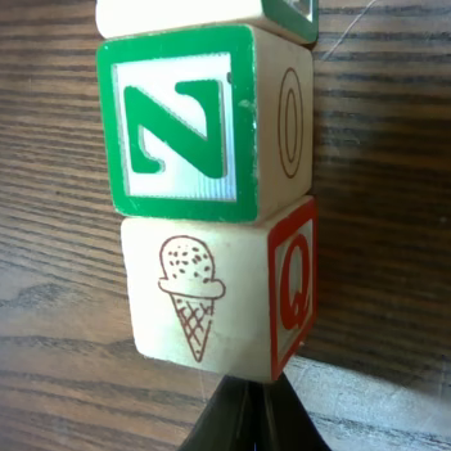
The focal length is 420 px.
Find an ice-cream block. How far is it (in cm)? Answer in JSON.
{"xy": [221, 276], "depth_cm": 7.1}
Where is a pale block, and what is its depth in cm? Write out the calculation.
Position in the image: (207, 88)
Edges: (205, 27), (205, 220)
Span in pixels = 220 − 27 = 193 px
Actual span ≈ 2.9 cm
Distance = focal length × actual span / span in pixels = 420 × 2.9 / 193 = 6.3 cm
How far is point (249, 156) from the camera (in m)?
0.063
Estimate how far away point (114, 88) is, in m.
0.068
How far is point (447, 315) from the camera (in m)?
0.087
